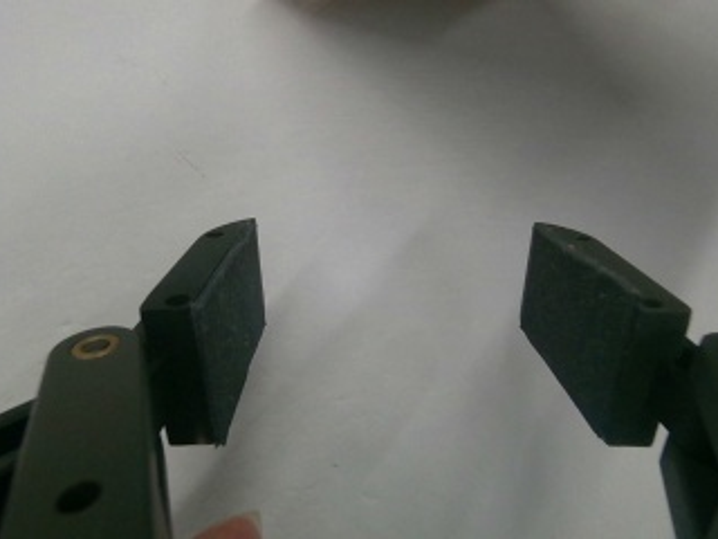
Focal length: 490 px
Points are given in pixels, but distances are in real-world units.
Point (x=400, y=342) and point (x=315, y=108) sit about 81 millimetres from each other.
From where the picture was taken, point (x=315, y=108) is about 156 millimetres away.
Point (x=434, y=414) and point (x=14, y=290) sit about 105 millimetres from each other.
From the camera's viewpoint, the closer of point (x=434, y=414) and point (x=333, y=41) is point (x=434, y=414).
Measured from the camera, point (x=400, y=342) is 124 millimetres away.
